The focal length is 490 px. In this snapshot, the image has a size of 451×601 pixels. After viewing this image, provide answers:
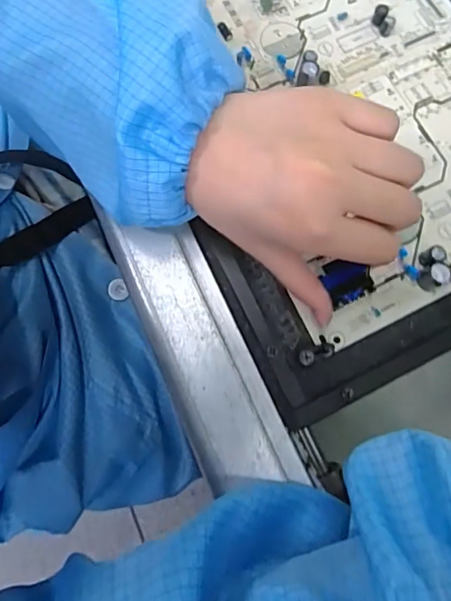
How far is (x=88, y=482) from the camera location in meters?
0.434

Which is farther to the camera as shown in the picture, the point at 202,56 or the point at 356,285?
the point at 356,285

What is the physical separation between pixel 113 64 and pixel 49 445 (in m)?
0.316

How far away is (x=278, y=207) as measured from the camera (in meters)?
0.206

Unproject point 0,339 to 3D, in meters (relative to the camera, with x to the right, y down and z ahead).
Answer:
(-0.169, 0.021, 0.383)

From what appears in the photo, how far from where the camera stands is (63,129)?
0.235 meters

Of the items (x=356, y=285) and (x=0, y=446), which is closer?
(x=356, y=285)

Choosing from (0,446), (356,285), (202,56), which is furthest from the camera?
(0,446)

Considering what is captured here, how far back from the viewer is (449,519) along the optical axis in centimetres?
21.1

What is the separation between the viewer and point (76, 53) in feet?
0.699

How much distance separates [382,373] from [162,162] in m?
0.169

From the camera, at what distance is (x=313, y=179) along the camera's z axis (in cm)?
19.9

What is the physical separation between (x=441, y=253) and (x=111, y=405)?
0.296 metres

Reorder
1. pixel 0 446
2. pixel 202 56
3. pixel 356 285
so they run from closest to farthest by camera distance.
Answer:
pixel 202 56
pixel 356 285
pixel 0 446

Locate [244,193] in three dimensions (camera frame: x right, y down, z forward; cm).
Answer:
(0.8, -5.1, 21.3)

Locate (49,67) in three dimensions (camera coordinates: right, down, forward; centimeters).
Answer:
(-8.6, -11.5, 21.5)

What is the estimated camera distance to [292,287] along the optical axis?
25.9 centimetres

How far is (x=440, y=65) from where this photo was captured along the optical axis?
30.9cm

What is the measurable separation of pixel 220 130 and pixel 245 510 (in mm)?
175

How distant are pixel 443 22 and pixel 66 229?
0.354m

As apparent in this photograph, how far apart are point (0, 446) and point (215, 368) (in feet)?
0.676

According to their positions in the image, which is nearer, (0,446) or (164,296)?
(164,296)

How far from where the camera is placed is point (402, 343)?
11.50 inches
